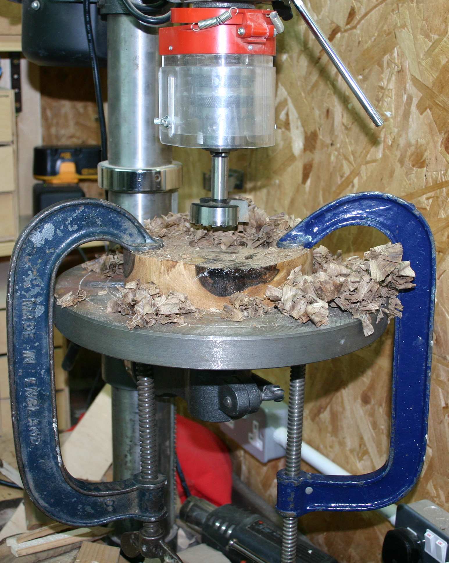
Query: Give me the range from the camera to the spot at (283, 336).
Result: 80.9 cm.
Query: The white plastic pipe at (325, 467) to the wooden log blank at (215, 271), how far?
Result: Roughly 44.0 cm in a straight line.
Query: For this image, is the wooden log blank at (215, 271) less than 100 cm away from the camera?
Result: yep
